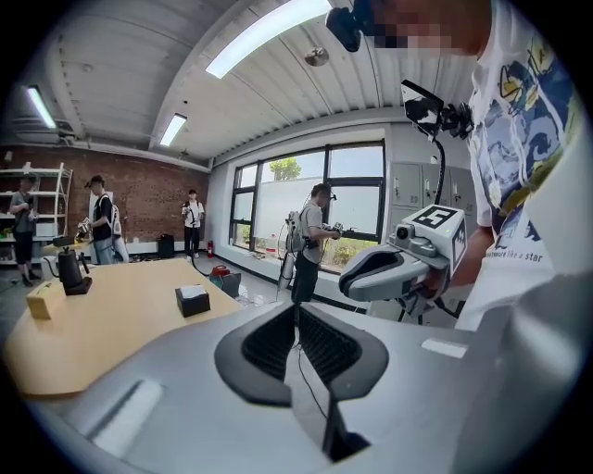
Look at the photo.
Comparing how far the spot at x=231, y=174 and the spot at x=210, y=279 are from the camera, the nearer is the spot at x=210, y=279.
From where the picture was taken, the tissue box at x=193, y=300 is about 1.4 ft away.
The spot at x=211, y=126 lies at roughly 6.8 ft from the camera.
